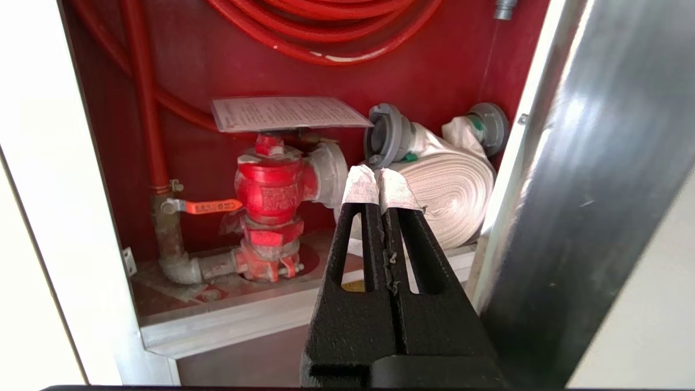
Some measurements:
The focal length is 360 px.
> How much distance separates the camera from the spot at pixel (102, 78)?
476 mm
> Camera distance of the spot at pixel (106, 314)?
453 mm
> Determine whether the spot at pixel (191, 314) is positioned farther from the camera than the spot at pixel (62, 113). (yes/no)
yes
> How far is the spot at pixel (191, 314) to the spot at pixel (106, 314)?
105 mm
